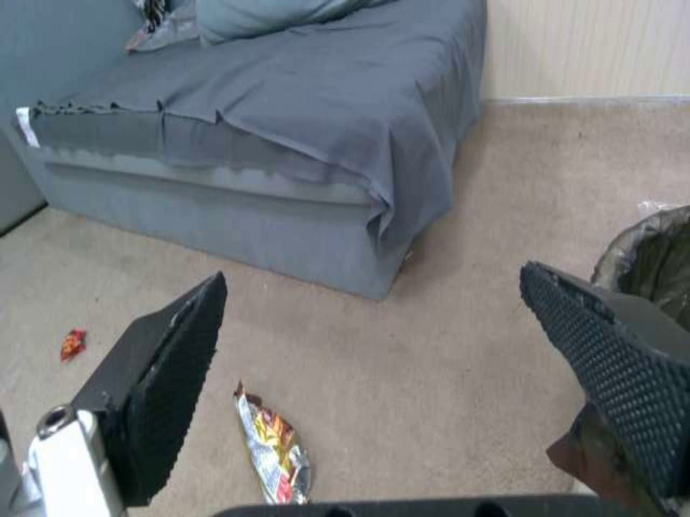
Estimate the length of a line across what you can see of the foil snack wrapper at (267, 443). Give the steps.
Actual size: about 7.8 cm
Opposite edges: (249, 450), (297, 434)
Size in pixels = sqrt((297 - 249)^2 + (450 - 434)^2) = 51 px
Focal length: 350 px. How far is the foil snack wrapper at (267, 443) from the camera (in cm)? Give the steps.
Distance = focal length * actual size / size in pixels = 350 * 7.8 / 51 = 53.5 cm
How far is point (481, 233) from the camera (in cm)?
78.3
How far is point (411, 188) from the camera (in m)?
0.557
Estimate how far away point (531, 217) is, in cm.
78.4
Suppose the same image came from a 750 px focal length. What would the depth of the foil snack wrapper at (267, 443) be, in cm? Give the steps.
Distance = focal length * actual size / size in pixels = 750 * 7.8 / 51 = 114.7 cm
